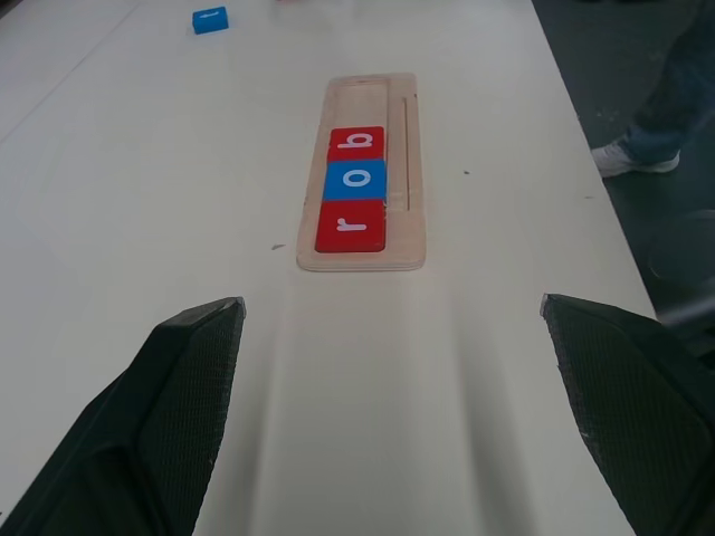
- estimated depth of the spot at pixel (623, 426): 3 in.
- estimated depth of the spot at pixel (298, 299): 7 in.
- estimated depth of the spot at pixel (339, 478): 6 in.
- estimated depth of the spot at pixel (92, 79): 14 in.
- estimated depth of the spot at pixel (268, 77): 12 in.
